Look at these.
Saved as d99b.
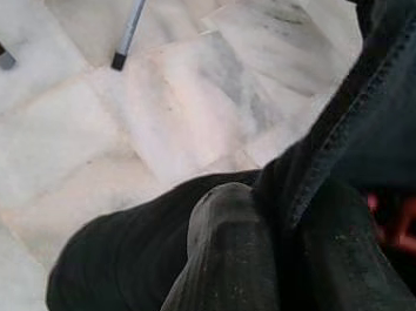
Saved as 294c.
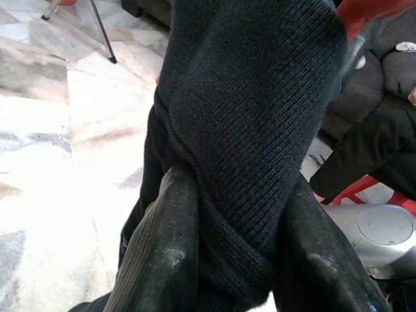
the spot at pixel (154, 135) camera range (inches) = 4
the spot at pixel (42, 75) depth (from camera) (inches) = 43
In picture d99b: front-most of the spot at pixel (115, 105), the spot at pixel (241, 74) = spot at pixel (115, 105)
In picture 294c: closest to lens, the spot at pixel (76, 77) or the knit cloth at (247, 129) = knit cloth at (247, 129)
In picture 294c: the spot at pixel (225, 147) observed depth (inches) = 3
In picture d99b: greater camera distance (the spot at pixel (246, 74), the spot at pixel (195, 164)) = spot at pixel (246, 74)
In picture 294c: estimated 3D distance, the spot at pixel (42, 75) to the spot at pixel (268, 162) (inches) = 51
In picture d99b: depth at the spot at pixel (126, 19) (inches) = 39
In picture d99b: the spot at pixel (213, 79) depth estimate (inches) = 40
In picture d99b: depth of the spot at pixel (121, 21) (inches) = 39
